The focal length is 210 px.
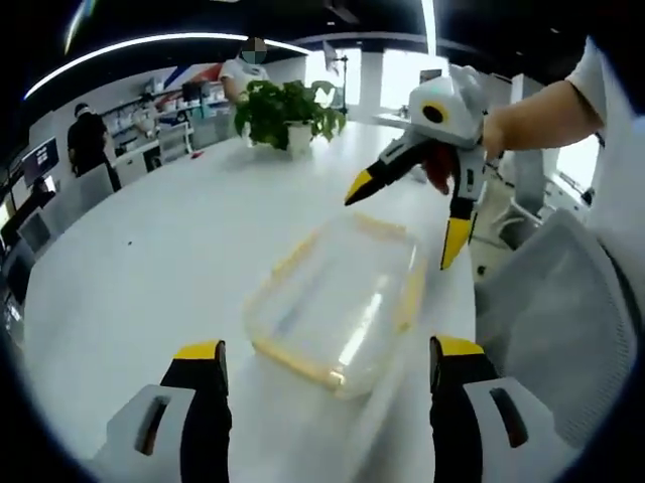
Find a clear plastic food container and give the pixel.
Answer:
(338, 302)

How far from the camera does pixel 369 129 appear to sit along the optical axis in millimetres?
1375

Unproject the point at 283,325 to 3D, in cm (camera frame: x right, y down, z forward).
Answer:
(-4.7, 8.9, 21.1)

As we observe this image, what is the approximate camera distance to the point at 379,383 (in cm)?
16.1

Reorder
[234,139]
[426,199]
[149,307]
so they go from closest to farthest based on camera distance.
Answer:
[149,307] → [426,199] → [234,139]

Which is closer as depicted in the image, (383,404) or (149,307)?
(383,404)

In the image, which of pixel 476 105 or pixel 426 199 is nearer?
pixel 476 105

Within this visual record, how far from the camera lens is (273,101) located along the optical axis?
52.2cm

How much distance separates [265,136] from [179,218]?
0.409 metres

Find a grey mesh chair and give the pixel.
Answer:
(563,322)

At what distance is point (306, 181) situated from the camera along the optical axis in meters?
0.515

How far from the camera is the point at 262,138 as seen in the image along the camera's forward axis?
64.9 cm

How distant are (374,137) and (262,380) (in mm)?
1241

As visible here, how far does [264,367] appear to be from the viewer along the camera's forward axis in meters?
0.170

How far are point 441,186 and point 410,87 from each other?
551.6 centimetres

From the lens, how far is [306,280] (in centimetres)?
26.4

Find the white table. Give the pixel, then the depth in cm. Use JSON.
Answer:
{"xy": [151, 251], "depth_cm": 28.8}

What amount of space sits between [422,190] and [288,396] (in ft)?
1.737

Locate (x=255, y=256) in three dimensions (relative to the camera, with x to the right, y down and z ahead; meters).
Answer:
(-0.104, 0.021, 0.294)

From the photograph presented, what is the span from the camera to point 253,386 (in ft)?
0.501

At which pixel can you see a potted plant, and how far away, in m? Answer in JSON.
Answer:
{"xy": [286, 113], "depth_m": 0.556}
